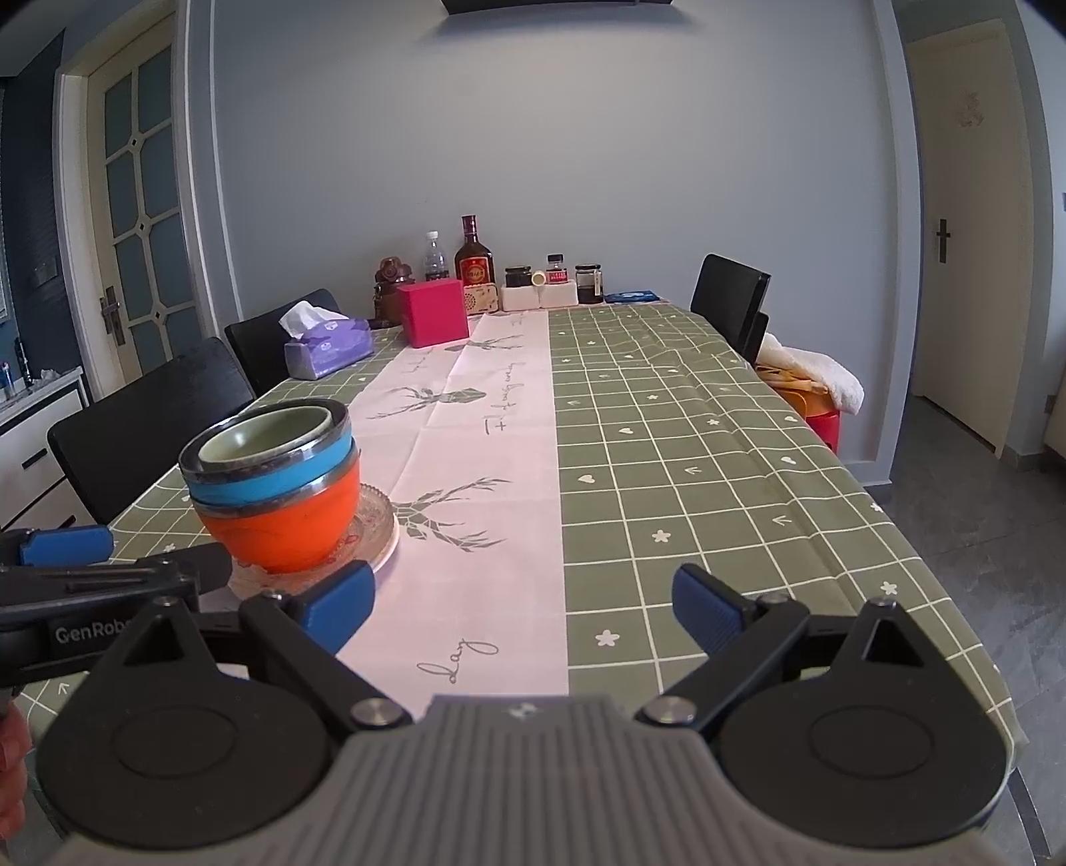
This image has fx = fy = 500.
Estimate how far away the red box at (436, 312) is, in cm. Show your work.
Actual size ≈ 13.1 cm
Edge pixels: (402, 317), (465, 308)
Size in pixels = √((465 − 402)² + (317 − 308)²) = 64 px
Depth = focal length × actual size / size in pixels = 500 × 13.1 / 64 = 102.3 cm
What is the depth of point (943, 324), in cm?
200.6
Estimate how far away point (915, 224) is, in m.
1.096
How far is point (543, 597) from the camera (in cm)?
32.2
